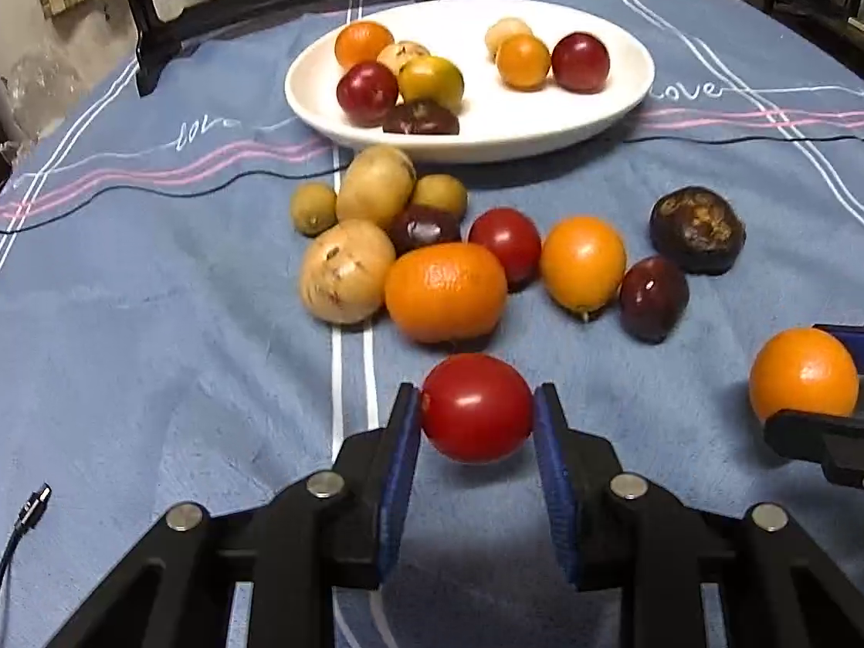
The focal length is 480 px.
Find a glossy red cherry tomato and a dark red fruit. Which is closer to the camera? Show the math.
Glossy red cherry tomato: at (476, 403), depth ~ 11.3 cm
Dark red fruit: at (580, 58), depth ~ 28.6 cm
Depths: 11.3 < 28.6
Closer to the camera: glossy red cherry tomato
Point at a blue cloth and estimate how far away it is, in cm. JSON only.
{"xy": [125, 351], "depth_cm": 18.0}
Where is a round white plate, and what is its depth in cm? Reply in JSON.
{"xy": [494, 113], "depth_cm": 29.1}
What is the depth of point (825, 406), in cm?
10.9
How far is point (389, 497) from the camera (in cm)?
7.8
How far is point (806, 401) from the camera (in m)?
0.111
